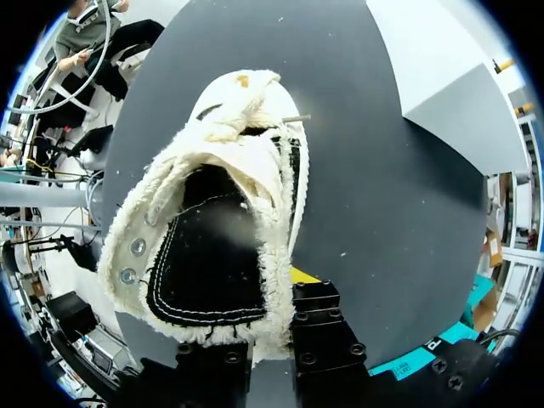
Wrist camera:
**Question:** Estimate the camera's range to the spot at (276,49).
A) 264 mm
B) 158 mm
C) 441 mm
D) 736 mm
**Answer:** B

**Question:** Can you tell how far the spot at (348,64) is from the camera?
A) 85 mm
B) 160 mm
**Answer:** B

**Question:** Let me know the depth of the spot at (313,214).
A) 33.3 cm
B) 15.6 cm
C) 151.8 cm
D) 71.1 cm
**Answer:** B

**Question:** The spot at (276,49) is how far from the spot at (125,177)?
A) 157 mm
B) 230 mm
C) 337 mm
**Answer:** B

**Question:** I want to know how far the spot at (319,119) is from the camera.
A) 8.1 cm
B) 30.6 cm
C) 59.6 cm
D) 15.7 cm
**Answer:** D

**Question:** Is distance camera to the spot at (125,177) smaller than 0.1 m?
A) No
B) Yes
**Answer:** A

